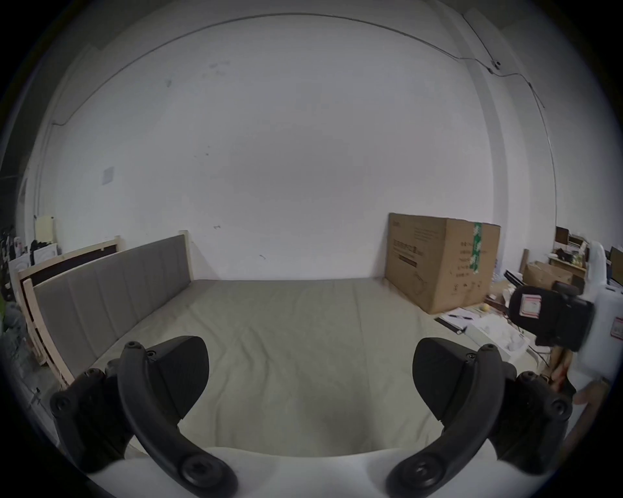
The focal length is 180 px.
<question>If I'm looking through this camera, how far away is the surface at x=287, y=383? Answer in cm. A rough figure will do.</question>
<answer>Roughly 45 centimeters.</answer>
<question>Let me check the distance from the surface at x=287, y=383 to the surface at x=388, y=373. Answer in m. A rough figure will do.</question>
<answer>0.32 meters or so.</answer>
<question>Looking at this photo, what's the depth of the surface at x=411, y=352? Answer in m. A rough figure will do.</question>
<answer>Around 0.55 meters.</answer>
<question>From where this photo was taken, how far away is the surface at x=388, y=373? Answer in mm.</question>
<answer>470 millimeters from the camera.</answer>
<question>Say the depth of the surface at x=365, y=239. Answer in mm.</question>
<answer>Its depth is about 1310 millimeters.</answer>
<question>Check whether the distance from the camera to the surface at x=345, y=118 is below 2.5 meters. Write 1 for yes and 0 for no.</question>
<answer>1</answer>
